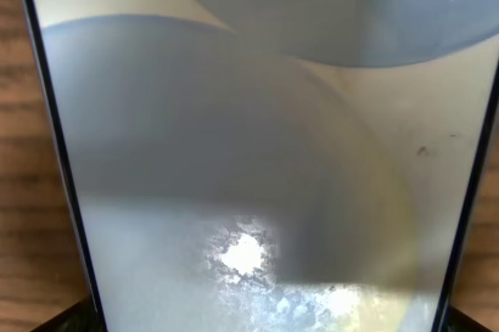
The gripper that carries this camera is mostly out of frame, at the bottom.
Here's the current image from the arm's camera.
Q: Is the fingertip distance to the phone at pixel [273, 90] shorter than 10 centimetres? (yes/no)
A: Yes.
